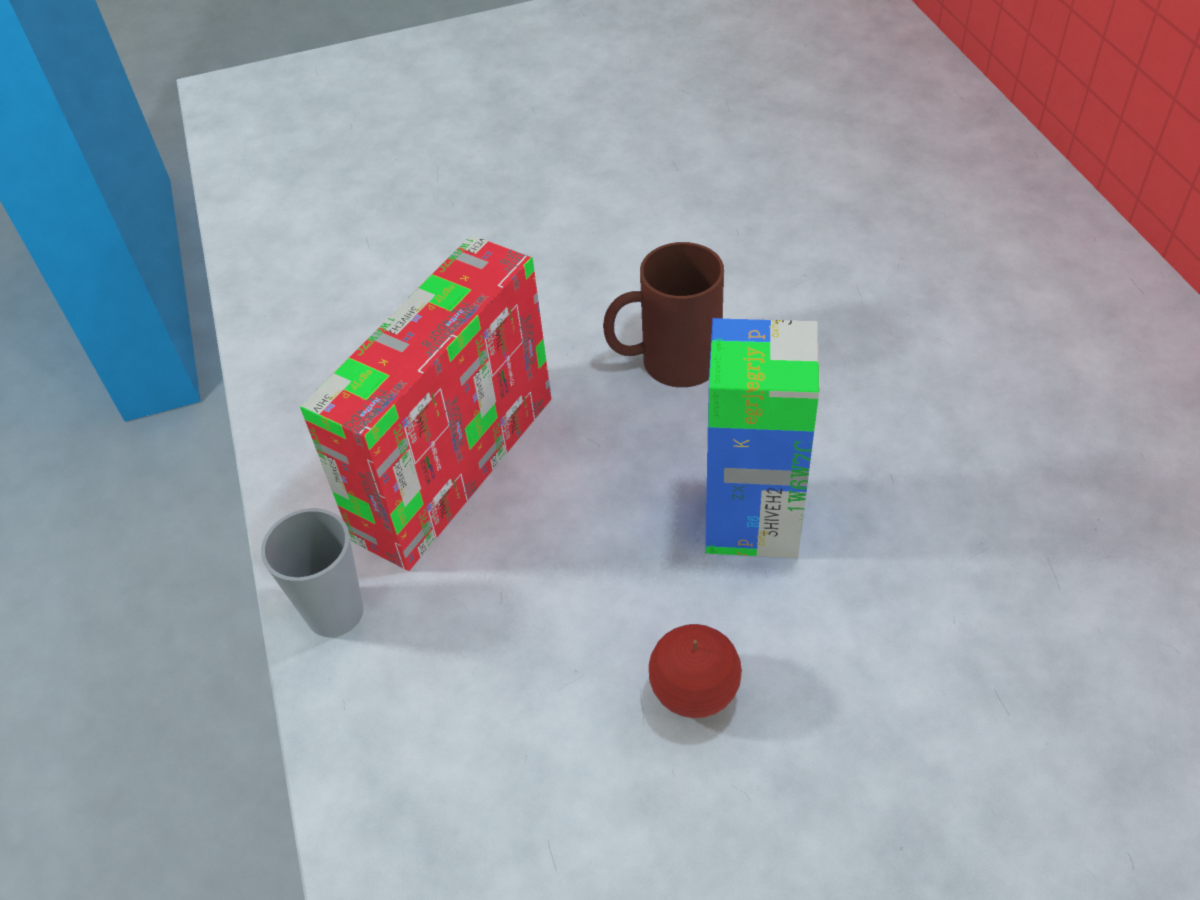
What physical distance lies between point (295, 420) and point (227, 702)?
0.812 metres

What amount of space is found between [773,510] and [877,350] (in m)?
0.266

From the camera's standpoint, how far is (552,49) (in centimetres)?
145.0

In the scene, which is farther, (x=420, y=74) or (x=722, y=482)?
(x=420, y=74)

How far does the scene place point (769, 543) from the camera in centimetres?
93.7

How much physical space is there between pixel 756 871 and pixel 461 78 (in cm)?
100.6

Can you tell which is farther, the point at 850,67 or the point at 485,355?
the point at 850,67

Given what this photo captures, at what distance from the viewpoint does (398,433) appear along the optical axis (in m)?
0.868

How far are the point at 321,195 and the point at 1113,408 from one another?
0.838 metres

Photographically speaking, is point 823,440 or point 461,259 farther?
point 823,440

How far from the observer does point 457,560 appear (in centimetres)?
96.8

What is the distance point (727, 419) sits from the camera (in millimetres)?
827

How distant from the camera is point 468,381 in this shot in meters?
0.930

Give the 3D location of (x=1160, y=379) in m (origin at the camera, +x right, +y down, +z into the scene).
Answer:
(0.502, -0.063, 1.049)

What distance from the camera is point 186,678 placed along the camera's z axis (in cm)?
176.1

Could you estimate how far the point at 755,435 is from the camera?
837mm

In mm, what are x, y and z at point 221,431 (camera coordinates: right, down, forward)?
(-671, -33, 2077)
